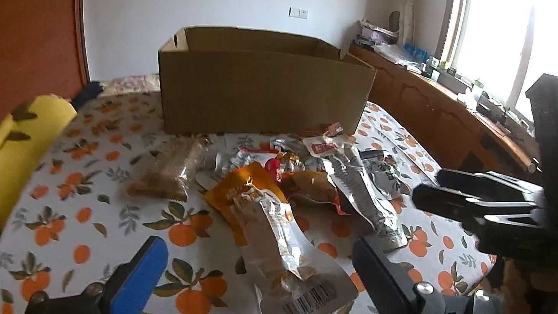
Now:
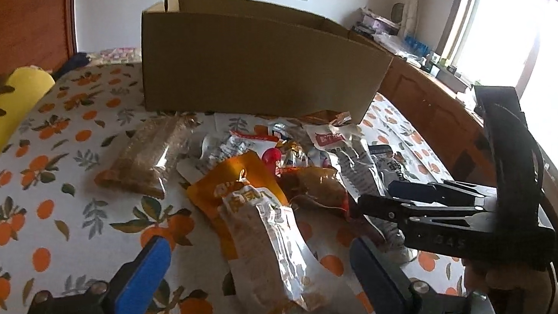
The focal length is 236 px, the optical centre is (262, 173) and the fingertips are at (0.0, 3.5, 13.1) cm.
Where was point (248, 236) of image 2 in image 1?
[254, 226]
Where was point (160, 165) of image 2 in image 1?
[182, 176]
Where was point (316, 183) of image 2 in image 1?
[309, 183]
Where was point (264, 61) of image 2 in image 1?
[263, 87]
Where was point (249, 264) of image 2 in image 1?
[255, 247]
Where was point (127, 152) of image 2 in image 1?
[154, 167]
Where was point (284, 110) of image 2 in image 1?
[284, 127]
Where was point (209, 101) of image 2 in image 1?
[219, 123]
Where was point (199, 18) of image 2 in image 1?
[205, 56]
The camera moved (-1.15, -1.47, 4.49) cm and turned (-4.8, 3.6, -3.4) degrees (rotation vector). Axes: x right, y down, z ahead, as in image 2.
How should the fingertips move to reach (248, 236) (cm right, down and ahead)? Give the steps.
Match in image 1: (254, 226)
Lens distortion: small
Corrected for the turn = (254, 226) rotated by (4.8, -3.6, 3.4) degrees = (237, 205)
Disparity in y = 205 - 236 = -31 px
Pixels from centre = 205 - 173 = 32 px
Depth = (focal length · move down - pixels from centre · move ahead) / disparity = (236 · (-1.47) - 32 · 4.49) / (-31) = (-346.92 - 143.68) / (-31) = -490.6 / (-31) = 15.8 cm
Right of the camera = (x - centre x) · depth / focal length = (248 - 262) · 15.8 / 236 = -0.9 cm
Down from the camera = (y - centre y) · depth / focal length = (236 - 173) · 15.8 / 236 = 4.2 cm
Offset = (right, down, depth) - fingertips = (-0.9, 4.2, 15.8) - (0.0, 3.5, 13.1) = (-0.9, 0.7, 2.7) cm
Between the fingers? no
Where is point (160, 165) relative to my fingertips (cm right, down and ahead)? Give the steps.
Match in image 1: (182, 176)
Lens distortion: small
Corrected for the turn = (182, 176) rotated by (4.8, -3.6, 3.4) degrees = (165, 151)
Disparity in y = 151 - 165 = -14 px
Pixels from centre = 151 - 173 = -22 px
Depth = (focal length · move down - pixels from centre · move ahead) / disparity = (236 · (-1.47) - (-22) · 4.49) / (-14) = (-346.92 - (-98.78)) / (-14) = -248.14 / (-14) = 17.7 cm
Right of the camera ≈ -8.2 cm
Down from the camera ≈ -0.6 cm
Offset = (right, down, depth) - fingertips = (-8.2, -0.6, 17.7) - (0.0, 3.5, 13.1) = (-8.2, -4.1, 4.6) cm
Between the fingers? no
